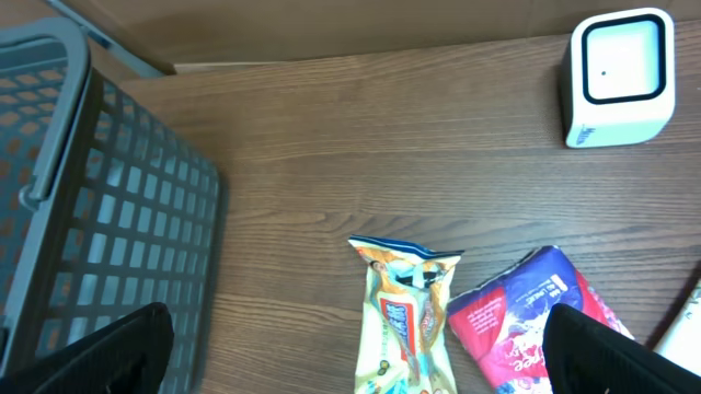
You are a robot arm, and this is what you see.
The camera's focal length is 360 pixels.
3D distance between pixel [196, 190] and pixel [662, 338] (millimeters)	529
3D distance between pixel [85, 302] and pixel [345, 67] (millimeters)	444
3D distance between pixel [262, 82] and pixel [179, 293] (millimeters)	358
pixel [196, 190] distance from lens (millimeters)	456
